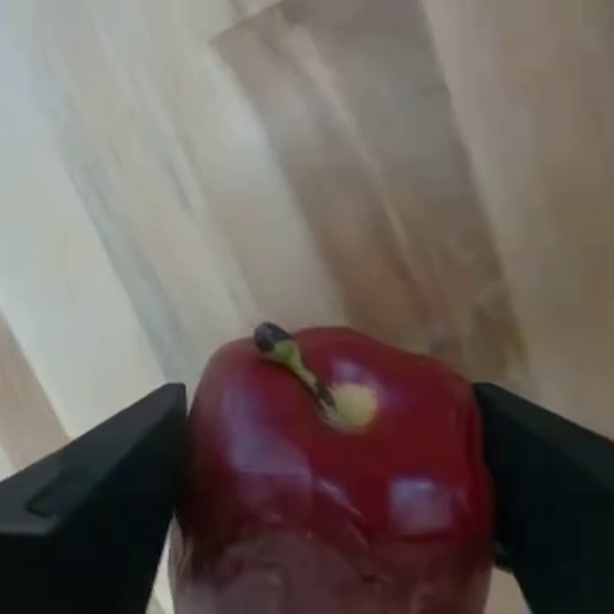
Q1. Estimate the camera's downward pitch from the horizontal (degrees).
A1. 64°

